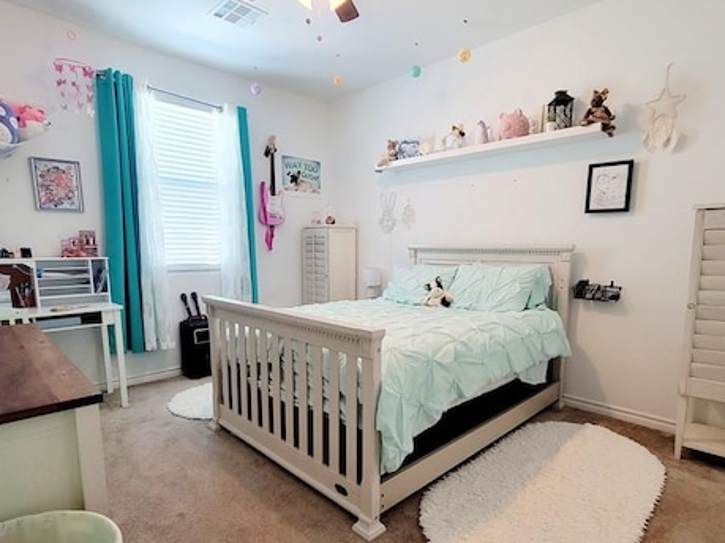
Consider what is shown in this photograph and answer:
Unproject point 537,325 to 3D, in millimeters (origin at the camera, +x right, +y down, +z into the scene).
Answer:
(1100, 352, 2572)

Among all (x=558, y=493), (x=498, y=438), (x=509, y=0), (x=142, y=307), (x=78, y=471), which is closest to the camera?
(x=78, y=471)

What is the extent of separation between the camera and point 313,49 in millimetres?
3497

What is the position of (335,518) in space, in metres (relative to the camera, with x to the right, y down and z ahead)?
(-0.12, 1.08, 1.71)

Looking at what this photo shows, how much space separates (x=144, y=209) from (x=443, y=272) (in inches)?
98.1

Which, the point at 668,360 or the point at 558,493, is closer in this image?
the point at 558,493

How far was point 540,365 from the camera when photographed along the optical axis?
2.68 metres

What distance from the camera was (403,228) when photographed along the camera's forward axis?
4088 millimetres

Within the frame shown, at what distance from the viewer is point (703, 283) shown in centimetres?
214

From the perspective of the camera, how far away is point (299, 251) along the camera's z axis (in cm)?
460

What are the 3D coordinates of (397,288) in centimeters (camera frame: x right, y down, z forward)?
(29, 15, 347)

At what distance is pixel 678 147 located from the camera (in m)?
2.55

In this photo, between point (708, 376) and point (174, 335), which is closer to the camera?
point (708, 376)

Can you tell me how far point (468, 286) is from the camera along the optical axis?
309 cm

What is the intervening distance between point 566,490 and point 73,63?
4196 mm

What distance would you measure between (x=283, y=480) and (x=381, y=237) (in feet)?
9.02

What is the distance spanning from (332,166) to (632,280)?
322 centimetres

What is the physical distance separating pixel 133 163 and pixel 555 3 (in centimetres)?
326

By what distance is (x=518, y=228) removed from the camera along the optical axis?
3.26 m

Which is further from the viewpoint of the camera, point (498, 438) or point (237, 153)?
point (237, 153)

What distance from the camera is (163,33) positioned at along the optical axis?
324cm

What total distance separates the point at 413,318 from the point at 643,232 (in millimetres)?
1578

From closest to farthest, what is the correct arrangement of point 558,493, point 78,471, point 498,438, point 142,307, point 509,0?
point 78,471, point 558,493, point 498,438, point 509,0, point 142,307
